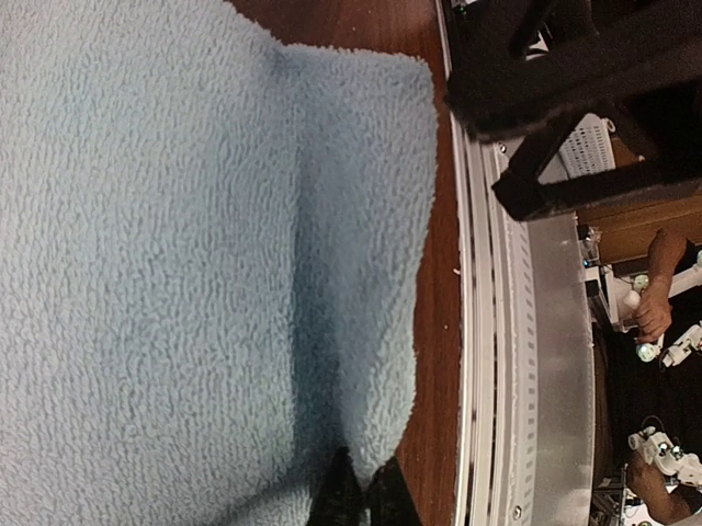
Does the spot at (257, 422) lie farther from the camera than the spot at (546, 231)?
Answer:
no
The spot at (224, 289) and the spot at (449, 195): which one is nearer to the camera? Tell me briefly.
Answer:
The spot at (224, 289), I think.
How far does the camera sit from the spot at (189, 44)? I need it in cm. No need to be exact. Tell me briefly.
Answer:
Somewhere near 7 cm.
Guess how far the spot at (287, 339) is from the lens. I need it in cm. No need to be exact. Tell me briefly.
Answer:
Close to 9 cm.
how far away is the spot at (224, 289) from the spot at (546, 231)
I need it in cm. No need to be exact. Tell me briefly.
Answer:
Estimated: 39 cm.
distance from the spot at (287, 339) to the spot at (257, 422)? I need it in cm. No need to be exact. Tell me briefly.
Answer:
roughly 2 cm
